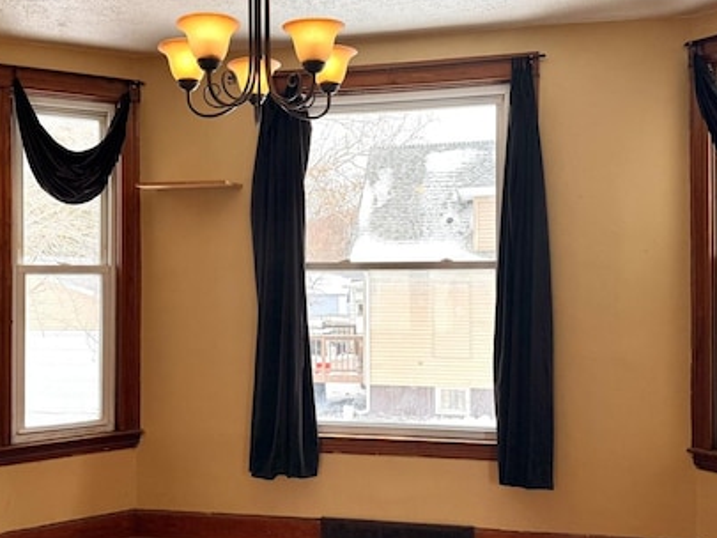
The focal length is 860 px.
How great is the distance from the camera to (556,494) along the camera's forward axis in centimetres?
442

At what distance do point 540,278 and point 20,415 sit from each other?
280 cm

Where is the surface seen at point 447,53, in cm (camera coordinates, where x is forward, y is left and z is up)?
(453, -46, 113)

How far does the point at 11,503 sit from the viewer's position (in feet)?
14.4

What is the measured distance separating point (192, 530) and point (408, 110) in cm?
262

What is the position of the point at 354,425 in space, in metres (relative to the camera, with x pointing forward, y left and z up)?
(4.67, 0.02, -0.85)

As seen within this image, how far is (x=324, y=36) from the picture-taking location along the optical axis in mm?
2670

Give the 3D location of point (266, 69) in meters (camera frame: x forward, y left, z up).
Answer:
(2.86, 0.31, 0.66)

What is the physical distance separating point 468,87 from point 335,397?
5.92 ft

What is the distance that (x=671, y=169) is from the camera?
14.2 ft

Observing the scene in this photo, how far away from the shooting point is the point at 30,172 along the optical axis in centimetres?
450

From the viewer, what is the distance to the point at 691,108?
4256mm

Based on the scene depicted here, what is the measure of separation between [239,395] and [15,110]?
1.94m

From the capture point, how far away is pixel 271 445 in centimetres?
457

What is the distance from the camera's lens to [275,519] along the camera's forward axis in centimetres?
468

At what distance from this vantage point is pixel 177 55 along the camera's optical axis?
2870mm

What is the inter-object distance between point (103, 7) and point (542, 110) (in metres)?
2.22

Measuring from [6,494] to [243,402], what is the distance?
132 centimetres
